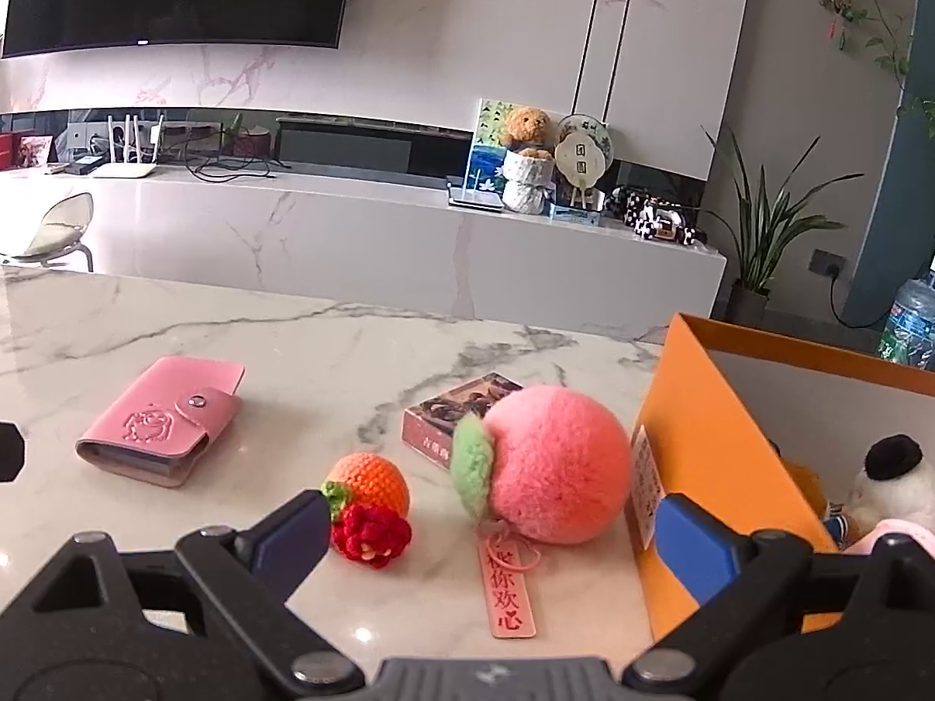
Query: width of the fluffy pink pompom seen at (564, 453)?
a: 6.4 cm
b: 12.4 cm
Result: a
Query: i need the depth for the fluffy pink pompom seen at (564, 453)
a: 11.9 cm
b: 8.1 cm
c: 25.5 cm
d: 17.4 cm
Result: c
